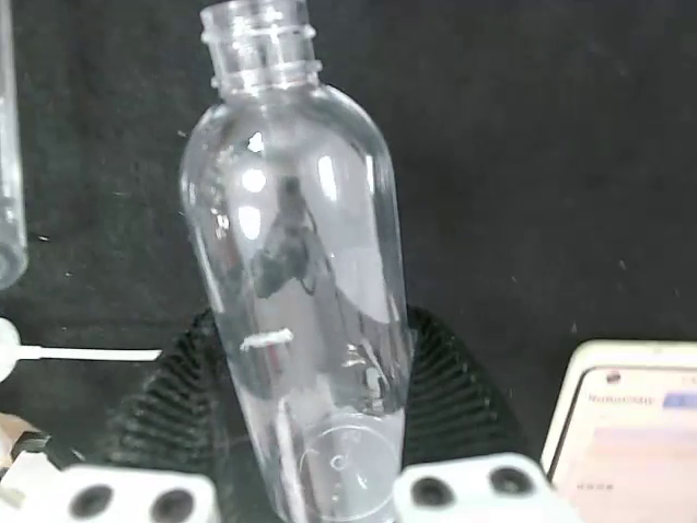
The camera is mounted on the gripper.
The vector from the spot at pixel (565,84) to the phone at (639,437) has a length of 133mm.
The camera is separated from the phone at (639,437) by 186mm.
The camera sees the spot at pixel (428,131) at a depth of 139mm.
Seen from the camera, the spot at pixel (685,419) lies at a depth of 180mm.
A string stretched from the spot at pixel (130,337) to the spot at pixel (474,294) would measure 122mm.
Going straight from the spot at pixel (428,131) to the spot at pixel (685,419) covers 141mm.
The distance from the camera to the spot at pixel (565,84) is 132mm.
